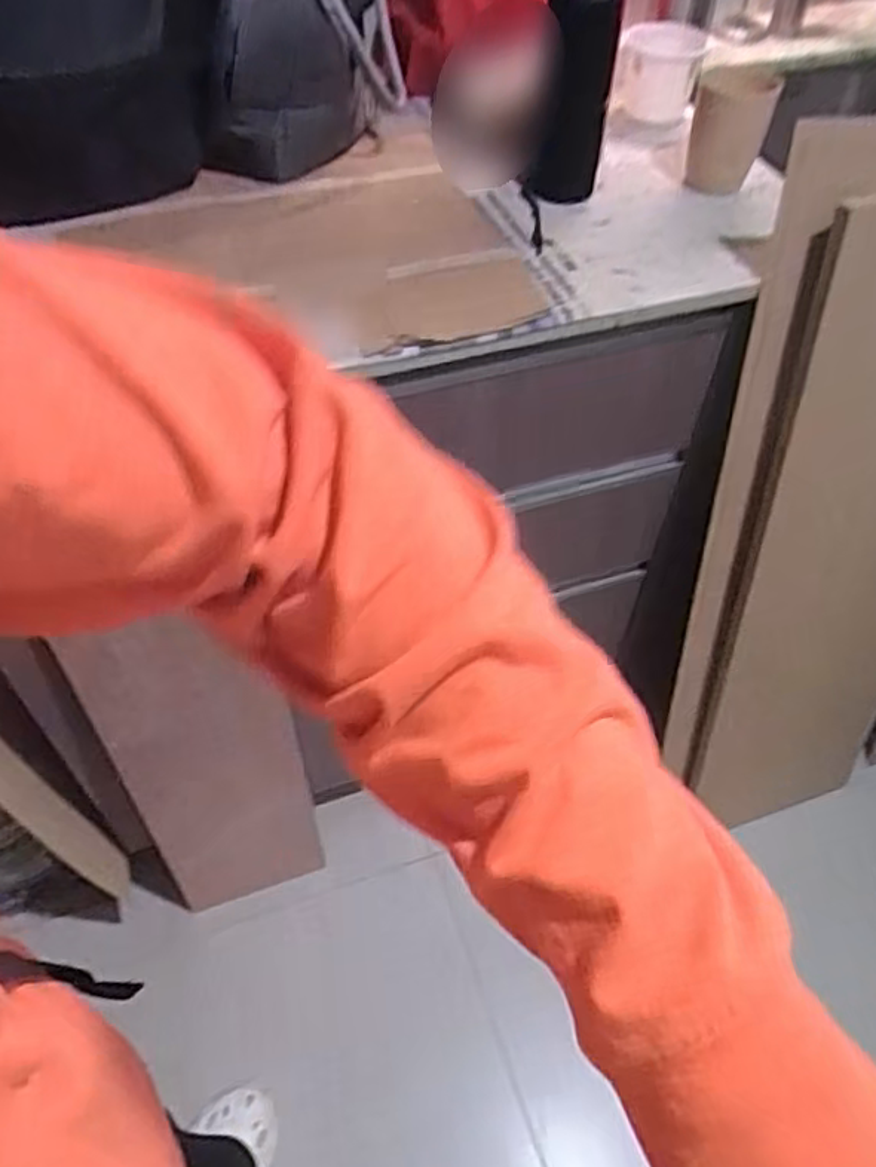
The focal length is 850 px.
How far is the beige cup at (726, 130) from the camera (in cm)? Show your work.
Endpoints: (743, 69), (718, 195)
Real span ≈ 14.1 cm
Apparent span = sqrt((743 - 718)^2 + (195 - 69)^2) = 128 px
Depth = focal length * real span / apparent span = 850 * 14.1 / 128 = 93.6 cm
